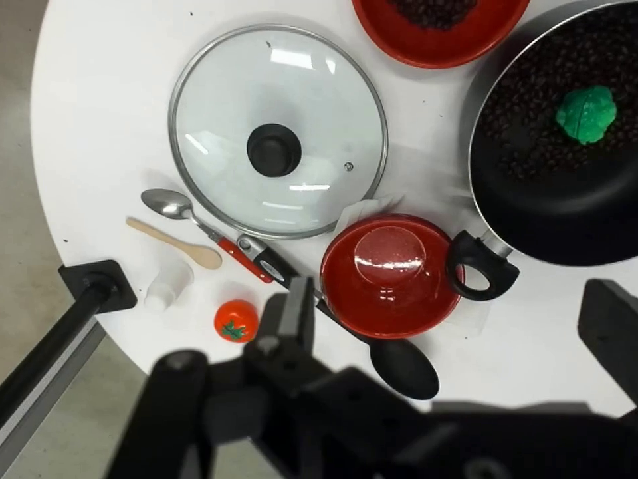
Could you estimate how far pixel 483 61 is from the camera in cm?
48.9

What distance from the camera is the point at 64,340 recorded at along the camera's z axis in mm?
629

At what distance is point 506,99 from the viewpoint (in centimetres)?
50.3

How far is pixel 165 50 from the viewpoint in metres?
0.53

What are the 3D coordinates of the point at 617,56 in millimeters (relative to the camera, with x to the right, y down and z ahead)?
(297, -182, 466)

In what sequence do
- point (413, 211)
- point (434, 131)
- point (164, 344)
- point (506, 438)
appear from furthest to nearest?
point (164, 344)
point (413, 211)
point (434, 131)
point (506, 438)

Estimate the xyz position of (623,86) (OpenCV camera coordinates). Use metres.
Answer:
(0.312, -0.157, 0.480)

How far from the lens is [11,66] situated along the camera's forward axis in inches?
52.30

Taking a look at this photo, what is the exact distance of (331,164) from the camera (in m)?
0.56

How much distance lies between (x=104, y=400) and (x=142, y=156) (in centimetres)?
161.4

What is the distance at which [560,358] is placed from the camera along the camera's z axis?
673mm

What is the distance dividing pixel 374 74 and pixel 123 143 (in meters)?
0.30

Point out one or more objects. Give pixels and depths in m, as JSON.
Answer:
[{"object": "broccoli", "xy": [586, 115], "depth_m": 0.457}, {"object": "red bowl", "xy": [407, 313], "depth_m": 0.601}, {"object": "black pot", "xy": [627, 213], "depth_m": 0.519}]

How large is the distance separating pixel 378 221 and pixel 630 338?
15.93 inches

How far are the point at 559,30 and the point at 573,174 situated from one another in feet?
0.52

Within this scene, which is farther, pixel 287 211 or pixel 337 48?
pixel 287 211

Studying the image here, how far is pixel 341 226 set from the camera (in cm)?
57.9

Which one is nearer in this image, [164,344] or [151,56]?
[151,56]
